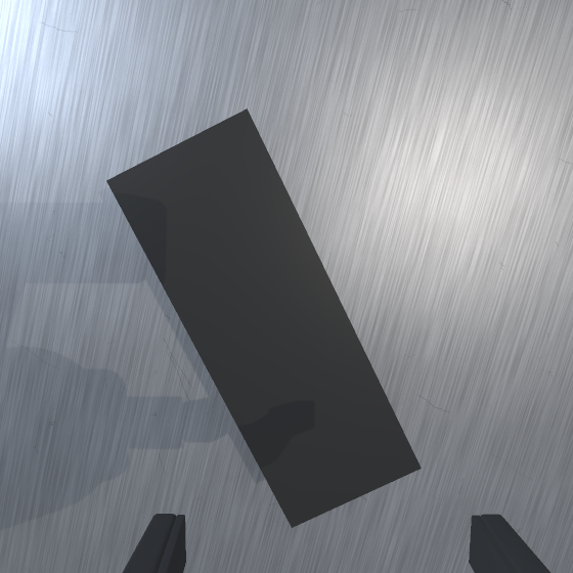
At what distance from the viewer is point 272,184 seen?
18.3 cm

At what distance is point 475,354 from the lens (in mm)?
241

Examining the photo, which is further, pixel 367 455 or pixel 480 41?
pixel 480 41

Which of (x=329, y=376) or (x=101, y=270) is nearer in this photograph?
(x=329, y=376)

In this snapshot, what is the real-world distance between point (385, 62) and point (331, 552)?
0.743 ft

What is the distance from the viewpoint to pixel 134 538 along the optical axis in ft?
0.828

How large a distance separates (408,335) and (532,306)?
0.057 meters

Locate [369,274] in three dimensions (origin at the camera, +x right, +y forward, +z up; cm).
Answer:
(3.7, 23.5, 0.5)

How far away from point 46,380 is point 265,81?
0.166 metres

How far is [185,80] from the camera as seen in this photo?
0.222 meters

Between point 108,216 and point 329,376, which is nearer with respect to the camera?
point 329,376

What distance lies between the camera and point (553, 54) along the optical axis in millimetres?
222

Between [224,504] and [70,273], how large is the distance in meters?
0.130

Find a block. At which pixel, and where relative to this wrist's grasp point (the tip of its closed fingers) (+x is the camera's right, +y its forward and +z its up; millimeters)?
(265,318), offset (-16, 86, 38)

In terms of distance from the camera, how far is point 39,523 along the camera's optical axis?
25.1cm

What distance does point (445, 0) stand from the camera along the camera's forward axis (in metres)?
0.218

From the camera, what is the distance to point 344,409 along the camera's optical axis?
0.642 ft

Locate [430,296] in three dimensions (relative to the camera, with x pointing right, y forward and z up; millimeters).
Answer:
(65, 236, -4)
